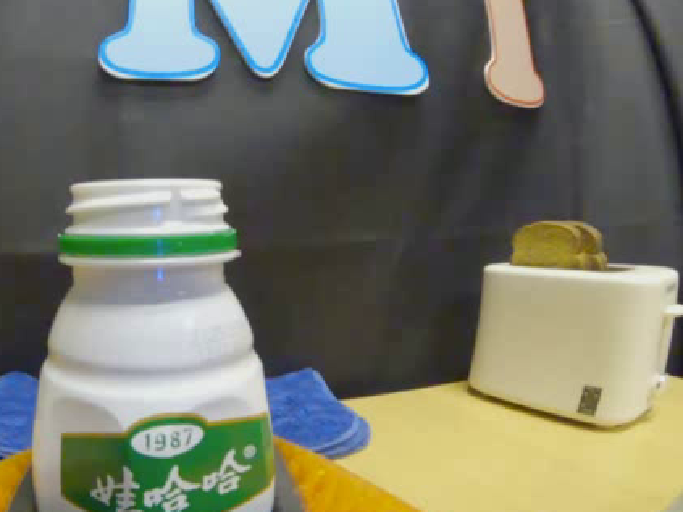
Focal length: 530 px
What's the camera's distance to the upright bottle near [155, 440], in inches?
3.6 in
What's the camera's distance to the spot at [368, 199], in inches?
22.6 in
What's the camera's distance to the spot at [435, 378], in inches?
26.0 in
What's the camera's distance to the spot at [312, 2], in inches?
20.5 in
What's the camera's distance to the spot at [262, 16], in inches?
19.3 in
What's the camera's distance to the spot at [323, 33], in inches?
20.7 in
